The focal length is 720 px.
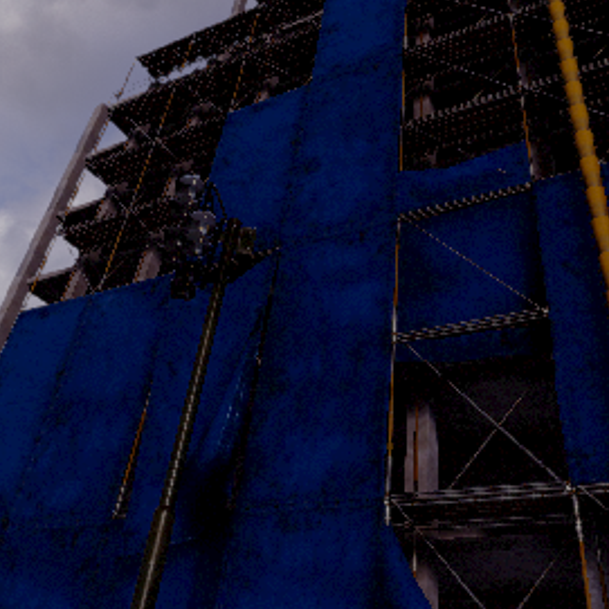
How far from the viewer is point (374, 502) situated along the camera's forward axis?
17.1m

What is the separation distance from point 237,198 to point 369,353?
9145 mm

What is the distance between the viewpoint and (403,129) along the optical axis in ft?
76.1

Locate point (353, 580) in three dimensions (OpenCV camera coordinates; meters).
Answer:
(1.06, 5.50, 16.44)

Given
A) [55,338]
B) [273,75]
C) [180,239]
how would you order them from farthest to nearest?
[273,75] > [55,338] > [180,239]

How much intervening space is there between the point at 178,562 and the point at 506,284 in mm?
10518

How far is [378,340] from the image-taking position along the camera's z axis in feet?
63.0

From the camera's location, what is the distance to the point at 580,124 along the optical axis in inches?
735

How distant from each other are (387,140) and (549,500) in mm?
11984

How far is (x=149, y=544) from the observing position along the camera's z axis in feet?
37.8

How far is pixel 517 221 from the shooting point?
1933cm

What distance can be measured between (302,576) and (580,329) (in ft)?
26.7

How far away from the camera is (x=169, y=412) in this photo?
70.0ft

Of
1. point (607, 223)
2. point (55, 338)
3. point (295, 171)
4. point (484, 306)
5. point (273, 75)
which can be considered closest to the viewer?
point (607, 223)

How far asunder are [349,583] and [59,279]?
21.7 meters

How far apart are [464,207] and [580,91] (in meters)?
4.65

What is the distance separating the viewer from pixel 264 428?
19.7m

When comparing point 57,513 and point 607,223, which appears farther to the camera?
point 57,513

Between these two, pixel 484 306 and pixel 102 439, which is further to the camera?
pixel 102 439

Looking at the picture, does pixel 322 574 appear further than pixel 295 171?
No

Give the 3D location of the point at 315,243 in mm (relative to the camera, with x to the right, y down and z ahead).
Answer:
(376, -2015, 22269)

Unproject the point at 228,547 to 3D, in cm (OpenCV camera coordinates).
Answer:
(-176, 543, 1845)

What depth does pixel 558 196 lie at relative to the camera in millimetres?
18550
